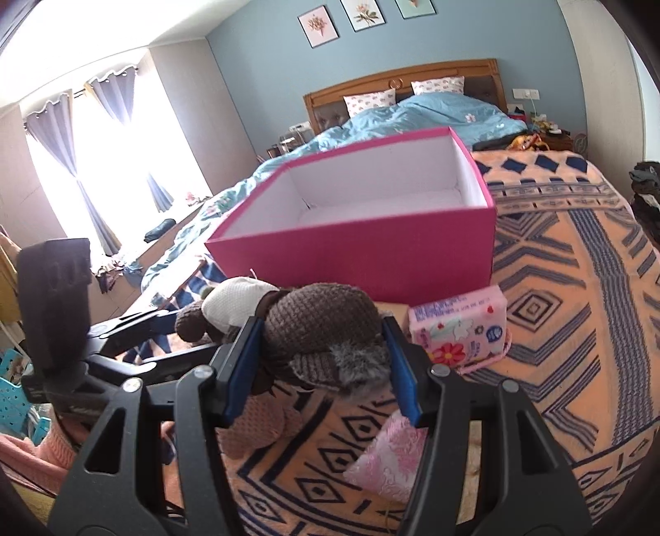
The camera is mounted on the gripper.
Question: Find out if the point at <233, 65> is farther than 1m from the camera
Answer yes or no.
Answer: Yes

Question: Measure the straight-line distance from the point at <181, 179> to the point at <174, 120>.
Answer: Around 0.659m.

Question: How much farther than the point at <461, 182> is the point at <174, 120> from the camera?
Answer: by 1.653m

